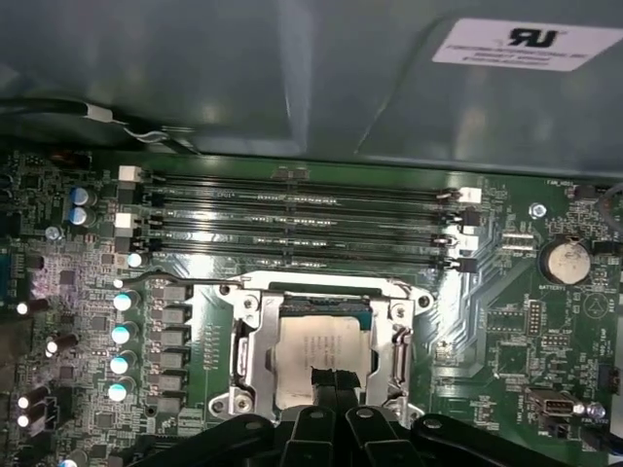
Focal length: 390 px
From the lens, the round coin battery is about 180 millimetres away.
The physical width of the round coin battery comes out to 23 millimetres.
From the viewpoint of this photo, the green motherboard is 185 millimetres away.
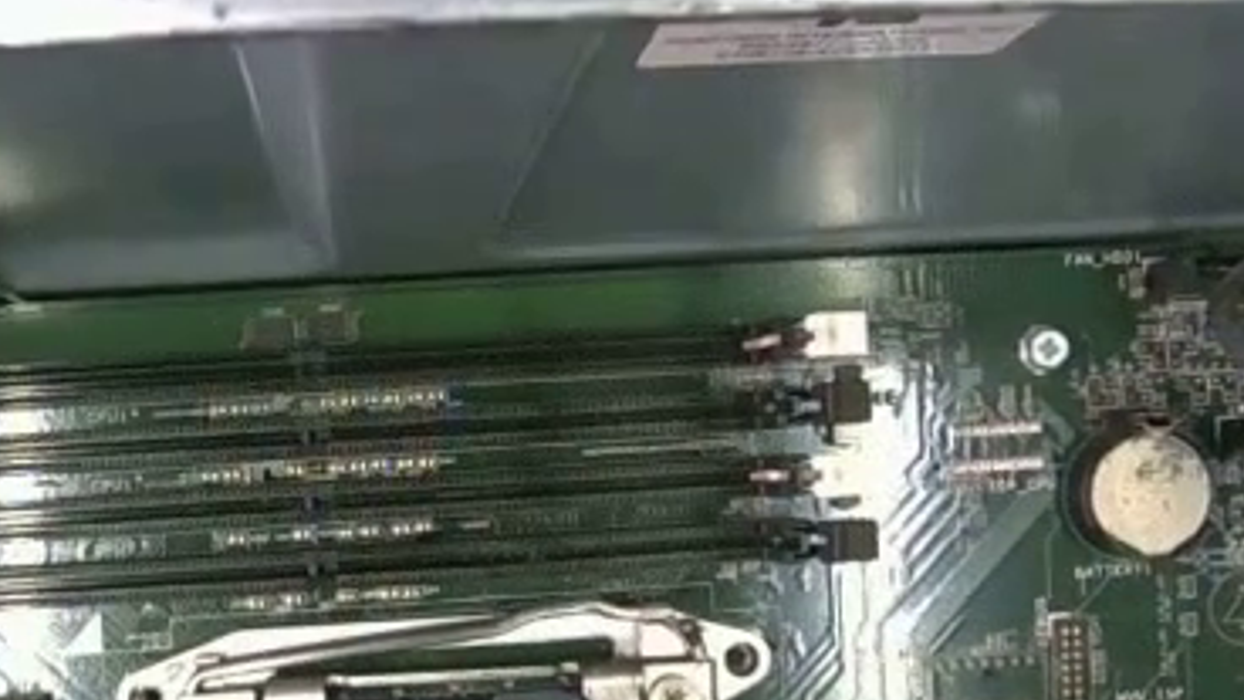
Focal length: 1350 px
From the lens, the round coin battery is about 213 millimetres away.
